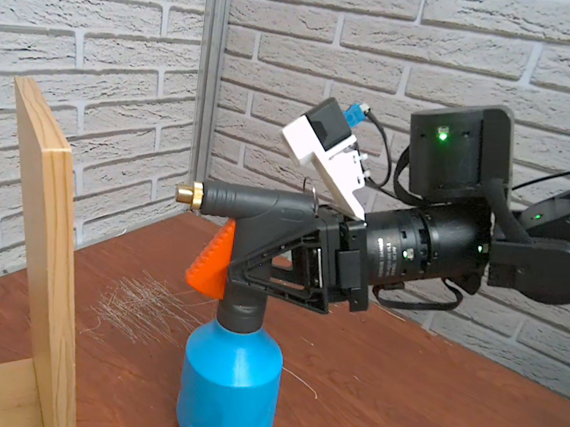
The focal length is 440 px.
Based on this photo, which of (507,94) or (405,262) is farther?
(507,94)

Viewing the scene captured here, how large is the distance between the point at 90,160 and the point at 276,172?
1.072 feet

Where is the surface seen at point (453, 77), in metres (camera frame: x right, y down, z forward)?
(0.222, -0.169, 0.655)

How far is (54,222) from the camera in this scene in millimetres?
177

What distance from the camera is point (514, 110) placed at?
62.8 cm

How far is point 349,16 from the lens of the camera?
707 mm

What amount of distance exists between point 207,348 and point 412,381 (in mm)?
312

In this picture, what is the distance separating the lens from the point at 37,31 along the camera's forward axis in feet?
1.791

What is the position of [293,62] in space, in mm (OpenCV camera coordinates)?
(8, -231, 767)

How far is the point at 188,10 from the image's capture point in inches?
29.99

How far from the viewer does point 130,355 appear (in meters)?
0.484

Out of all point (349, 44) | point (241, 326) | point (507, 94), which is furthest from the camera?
point (349, 44)

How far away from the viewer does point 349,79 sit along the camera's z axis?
72.6 cm

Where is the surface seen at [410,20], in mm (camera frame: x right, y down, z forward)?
(167, -247, 668)

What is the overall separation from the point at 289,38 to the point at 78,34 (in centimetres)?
33.5

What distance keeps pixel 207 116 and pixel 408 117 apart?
14.62 inches

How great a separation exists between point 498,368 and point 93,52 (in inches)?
27.63

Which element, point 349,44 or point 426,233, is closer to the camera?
point 426,233

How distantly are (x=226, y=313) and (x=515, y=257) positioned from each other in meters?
0.217

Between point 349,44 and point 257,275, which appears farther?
point 349,44

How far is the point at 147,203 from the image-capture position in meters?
0.820

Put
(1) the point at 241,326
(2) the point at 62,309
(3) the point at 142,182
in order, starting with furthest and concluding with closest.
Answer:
(3) the point at 142,182 > (1) the point at 241,326 > (2) the point at 62,309

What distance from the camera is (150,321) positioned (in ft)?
1.797
